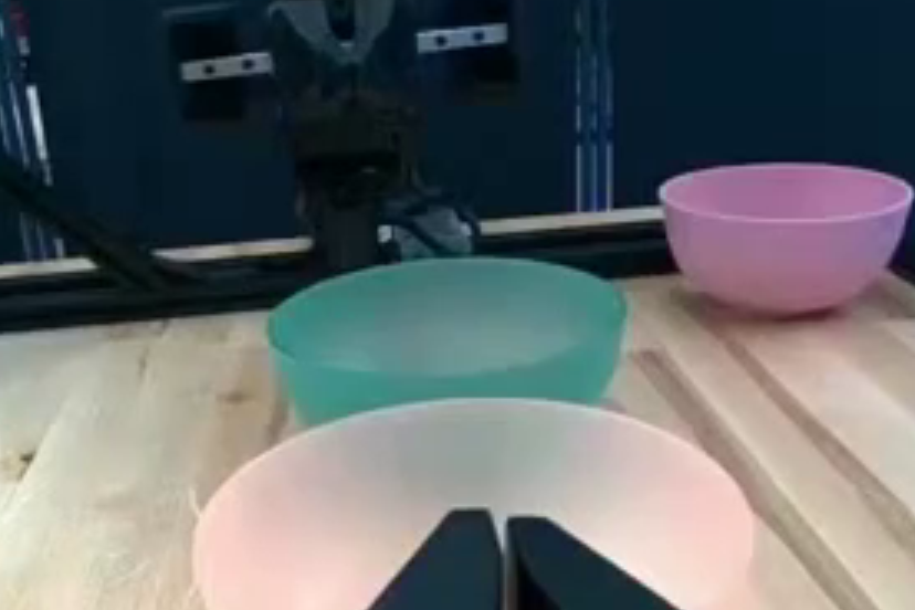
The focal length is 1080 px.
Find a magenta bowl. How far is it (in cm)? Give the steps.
Location: (780, 230)
Edges: (671, 238), (900, 238)
Span in pixels = 900 − 671 = 229 px
Physical span ≈ 13.3 cm
Depth = focal length × physical span ÷ span in pixels = 1080 × 13.3 ÷ 229 = 62.7 cm
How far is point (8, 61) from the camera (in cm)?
162.2
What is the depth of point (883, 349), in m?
0.600
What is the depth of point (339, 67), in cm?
51.6
